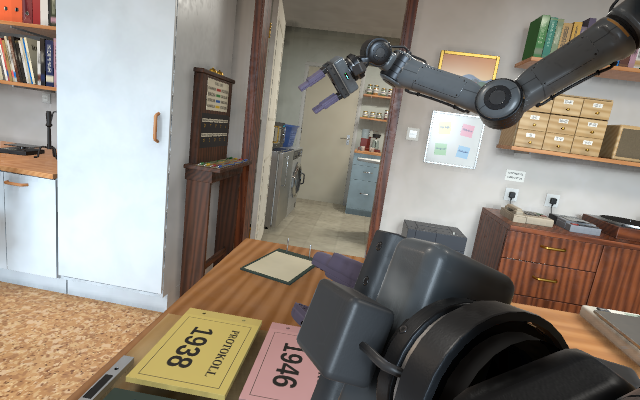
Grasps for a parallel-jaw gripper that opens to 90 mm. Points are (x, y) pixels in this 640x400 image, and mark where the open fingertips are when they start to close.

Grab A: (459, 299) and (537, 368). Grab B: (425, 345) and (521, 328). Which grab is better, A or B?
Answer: A

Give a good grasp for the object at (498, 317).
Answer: [[437, 302], [536, 376]]

